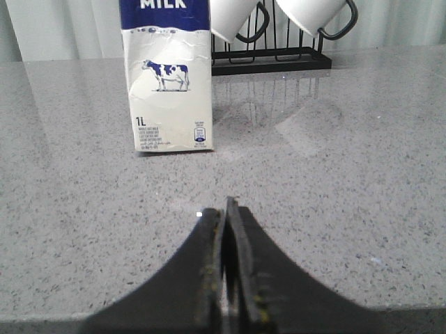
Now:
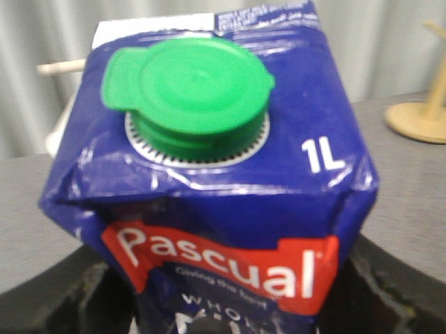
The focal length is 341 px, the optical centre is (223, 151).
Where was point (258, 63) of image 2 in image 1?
out of view
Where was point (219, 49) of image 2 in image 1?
out of view
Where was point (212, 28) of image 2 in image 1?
out of view
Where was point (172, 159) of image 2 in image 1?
out of view
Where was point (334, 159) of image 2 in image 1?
out of view
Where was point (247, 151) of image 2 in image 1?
out of view
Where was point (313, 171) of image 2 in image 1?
out of view
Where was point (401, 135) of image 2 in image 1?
out of view
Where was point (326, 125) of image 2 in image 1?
out of view
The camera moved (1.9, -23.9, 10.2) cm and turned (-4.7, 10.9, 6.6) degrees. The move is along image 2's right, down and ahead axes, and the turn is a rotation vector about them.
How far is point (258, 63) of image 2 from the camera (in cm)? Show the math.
Match in image 1: out of view, so can't triangulate
Depth ≈ 6.5 cm
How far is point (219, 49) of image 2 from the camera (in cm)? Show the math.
Match in image 1: out of view, so can't triangulate
Depth ≈ 6.7 cm
